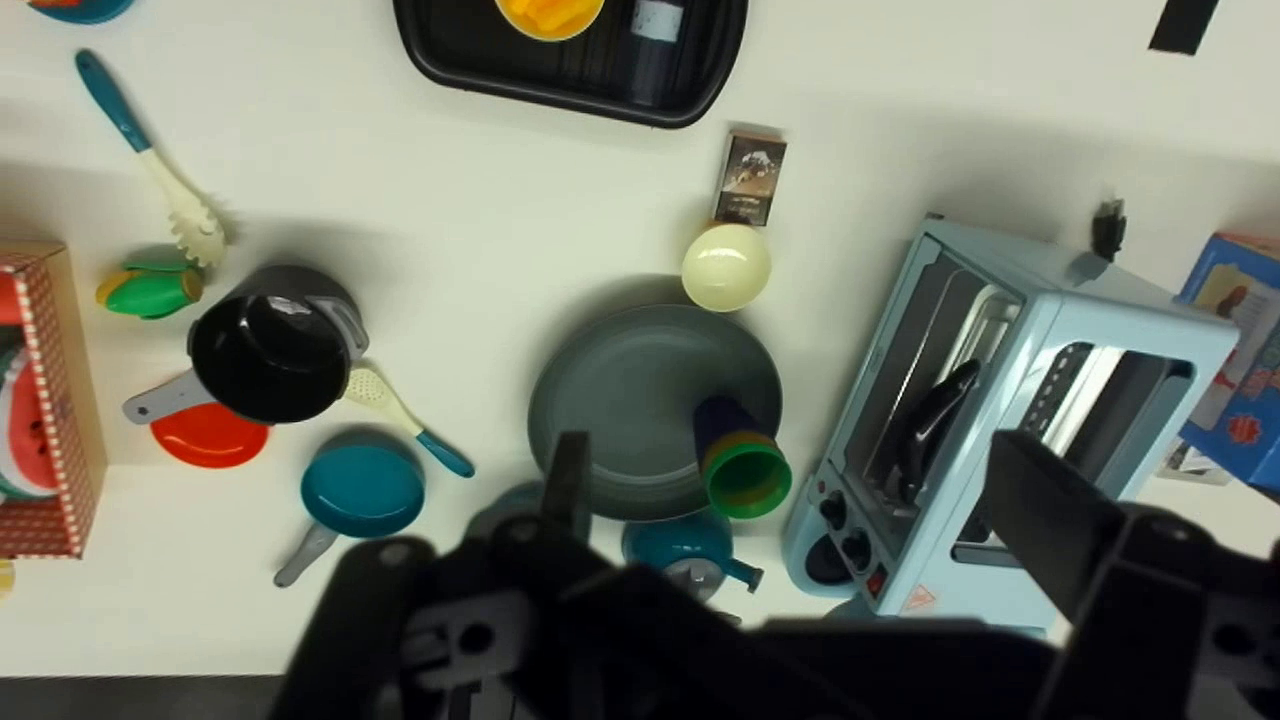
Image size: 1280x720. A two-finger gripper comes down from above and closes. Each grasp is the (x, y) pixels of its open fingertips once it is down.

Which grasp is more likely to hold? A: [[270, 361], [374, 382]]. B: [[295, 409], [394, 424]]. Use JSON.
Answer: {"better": "A", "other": "finger_hits_object"}

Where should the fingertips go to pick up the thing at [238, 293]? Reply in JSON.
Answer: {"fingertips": [[269, 250], [272, 314]]}

